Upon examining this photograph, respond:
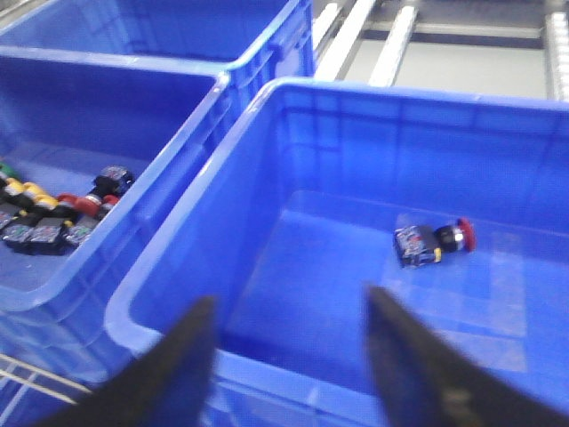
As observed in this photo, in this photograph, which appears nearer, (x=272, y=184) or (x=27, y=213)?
(x=272, y=184)

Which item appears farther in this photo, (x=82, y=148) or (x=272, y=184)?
(x=82, y=148)

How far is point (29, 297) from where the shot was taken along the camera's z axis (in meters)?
0.303

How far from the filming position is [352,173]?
1.715ft

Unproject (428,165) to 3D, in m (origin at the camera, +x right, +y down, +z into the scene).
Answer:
(0.158, -0.040, 0.476)

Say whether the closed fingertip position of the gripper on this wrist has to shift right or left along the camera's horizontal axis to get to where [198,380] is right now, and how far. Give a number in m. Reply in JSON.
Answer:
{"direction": "left", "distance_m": 0.019}

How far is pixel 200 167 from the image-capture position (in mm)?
442

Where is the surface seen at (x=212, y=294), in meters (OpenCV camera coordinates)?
(-0.064, 0.085, 0.406)

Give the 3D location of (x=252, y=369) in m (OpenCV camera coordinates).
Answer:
(-0.016, 0.093, 0.247)

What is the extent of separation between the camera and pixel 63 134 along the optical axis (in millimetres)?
675

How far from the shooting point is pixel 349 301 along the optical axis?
0.457 meters

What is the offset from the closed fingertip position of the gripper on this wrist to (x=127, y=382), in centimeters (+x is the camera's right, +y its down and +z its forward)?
(-2.9, -0.2, -4.2)

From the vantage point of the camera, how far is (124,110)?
587 mm

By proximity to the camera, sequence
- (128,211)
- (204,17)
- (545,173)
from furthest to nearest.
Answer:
(204,17), (545,173), (128,211)

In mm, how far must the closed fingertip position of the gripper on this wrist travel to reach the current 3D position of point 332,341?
331

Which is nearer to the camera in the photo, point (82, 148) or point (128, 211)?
point (128, 211)

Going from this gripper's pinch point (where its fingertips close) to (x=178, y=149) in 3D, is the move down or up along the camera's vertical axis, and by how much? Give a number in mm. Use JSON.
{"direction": "up", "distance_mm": 82}

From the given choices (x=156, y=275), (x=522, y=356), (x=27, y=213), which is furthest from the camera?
(x=27, y=213)

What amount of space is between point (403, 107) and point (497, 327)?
23.1 centimetres

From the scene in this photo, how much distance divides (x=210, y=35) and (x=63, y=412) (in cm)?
85.2

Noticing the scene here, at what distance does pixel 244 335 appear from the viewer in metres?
0.438

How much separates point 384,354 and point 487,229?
0.457 metres

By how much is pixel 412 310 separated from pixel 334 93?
23.6cm

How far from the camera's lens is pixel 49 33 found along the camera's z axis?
0.736 m

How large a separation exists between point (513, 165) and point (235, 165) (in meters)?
0.276

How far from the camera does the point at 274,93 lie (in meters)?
0.464

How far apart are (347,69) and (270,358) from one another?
59.3 centimetres
